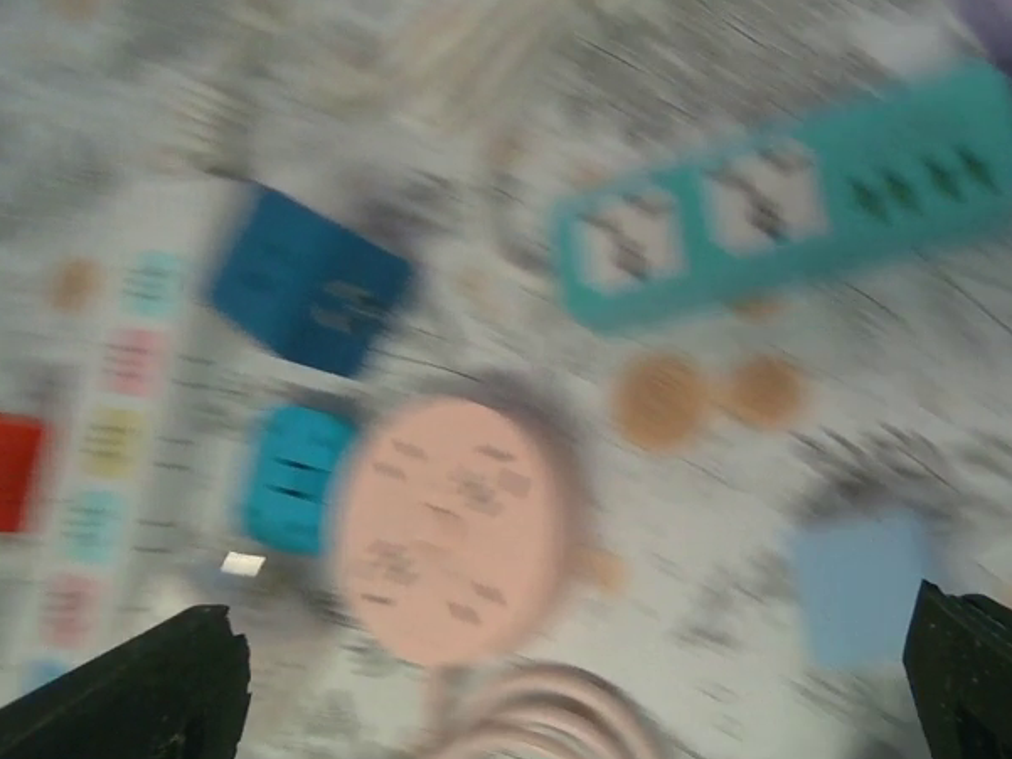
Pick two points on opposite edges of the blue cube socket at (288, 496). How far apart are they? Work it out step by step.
Actual size ~ 6.5 cm
Opposite edges: (273, 549), (315, 410)
Size in the image = sqrt((315 - 273)**2 + (549 - 410)**2) = 145 px
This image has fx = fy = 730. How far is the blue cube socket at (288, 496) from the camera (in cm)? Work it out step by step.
Distance from the camera = focal length * actual size / size in the image = 730 * 6.5 / 145 = 32.7 cm
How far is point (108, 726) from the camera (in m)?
0.071
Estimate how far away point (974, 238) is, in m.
0.243
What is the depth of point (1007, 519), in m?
0.224
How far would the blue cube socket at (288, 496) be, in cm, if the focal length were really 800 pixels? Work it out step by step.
Distance from the camera = focal length * actual size / size in the image = 800 * 6.5 / 145 = 35.9 cm
